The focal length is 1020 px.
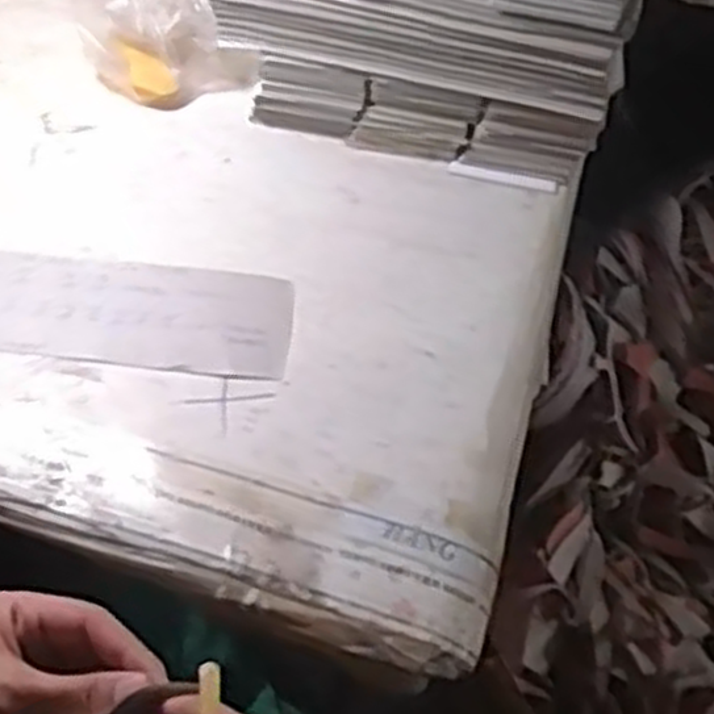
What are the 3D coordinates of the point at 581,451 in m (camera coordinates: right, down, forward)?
(0.247, 0.101, 1.196)

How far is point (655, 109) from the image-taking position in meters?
1.19

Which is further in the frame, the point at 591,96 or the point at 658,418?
the point at 658,418

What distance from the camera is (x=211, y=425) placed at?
0.74 meters

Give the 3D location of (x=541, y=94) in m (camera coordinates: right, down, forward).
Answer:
(0.146, -0.209, 0.810)

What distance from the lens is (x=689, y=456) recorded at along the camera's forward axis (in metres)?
1.27

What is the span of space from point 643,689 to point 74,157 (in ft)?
2.55

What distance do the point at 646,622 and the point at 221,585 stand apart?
621 millimetres

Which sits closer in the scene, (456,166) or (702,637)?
(456,166)

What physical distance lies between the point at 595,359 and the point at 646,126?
0.913 ft

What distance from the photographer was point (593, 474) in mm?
1193

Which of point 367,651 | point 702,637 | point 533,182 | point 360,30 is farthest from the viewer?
point 702,637

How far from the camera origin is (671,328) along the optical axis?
4.221 feet

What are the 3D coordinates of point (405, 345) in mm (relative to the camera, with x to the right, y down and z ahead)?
(36, -10, 789)

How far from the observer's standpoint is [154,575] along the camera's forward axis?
2.295 ft

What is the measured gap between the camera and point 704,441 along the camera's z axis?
1.26 m

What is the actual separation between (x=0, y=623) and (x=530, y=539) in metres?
0.79

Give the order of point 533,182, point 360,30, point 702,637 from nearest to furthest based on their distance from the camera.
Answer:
1. point 360,30
2. point 533,182
3. point 702,637

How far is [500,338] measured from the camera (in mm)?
794

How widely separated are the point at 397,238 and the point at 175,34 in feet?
0.92

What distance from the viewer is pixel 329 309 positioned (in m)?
0.81

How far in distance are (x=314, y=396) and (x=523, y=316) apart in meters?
0.18

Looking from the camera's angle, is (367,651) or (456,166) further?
(456,166)
